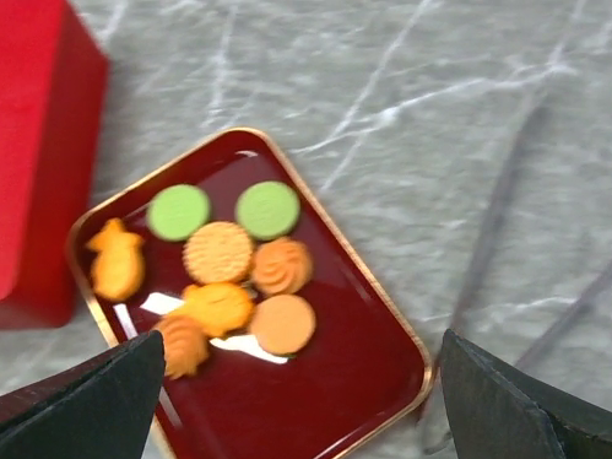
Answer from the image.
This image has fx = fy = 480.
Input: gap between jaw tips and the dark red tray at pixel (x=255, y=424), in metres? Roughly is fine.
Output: 0.18 m.
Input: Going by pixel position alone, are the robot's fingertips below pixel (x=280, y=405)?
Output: No.
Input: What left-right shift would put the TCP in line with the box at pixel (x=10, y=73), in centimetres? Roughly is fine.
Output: 21 cm left.
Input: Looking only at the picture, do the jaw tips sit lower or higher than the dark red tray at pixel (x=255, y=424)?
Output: Higher.
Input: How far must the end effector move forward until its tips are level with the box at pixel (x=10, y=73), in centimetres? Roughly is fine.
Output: 24 cm.
